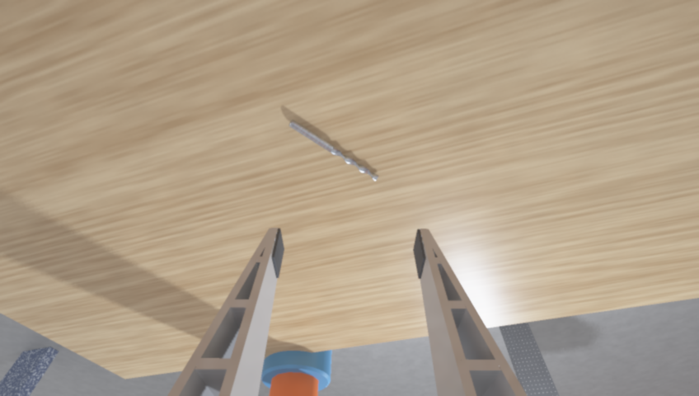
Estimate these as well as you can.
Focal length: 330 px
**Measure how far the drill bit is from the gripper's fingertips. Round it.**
3 inches.

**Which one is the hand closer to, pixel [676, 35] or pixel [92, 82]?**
Pixel [92, 82].

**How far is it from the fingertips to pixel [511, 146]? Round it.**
5 inches.

